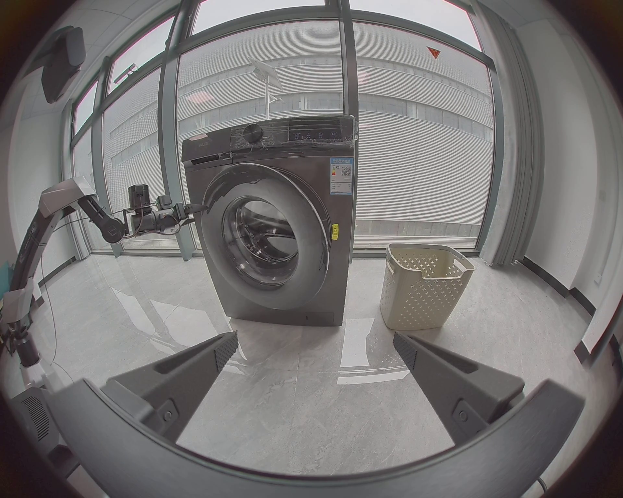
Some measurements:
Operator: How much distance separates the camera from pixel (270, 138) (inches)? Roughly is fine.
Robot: Approximately 17 inches.
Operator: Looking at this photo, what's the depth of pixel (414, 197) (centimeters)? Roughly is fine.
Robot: I'd estimate 118 centimeters.
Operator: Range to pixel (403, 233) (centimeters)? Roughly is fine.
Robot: Maybe 133 centimeters.
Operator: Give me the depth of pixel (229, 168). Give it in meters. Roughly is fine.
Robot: Around 0.47 meters.
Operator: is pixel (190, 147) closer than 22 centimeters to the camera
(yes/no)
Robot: No
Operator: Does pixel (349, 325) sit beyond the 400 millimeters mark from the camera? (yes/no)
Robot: Yes
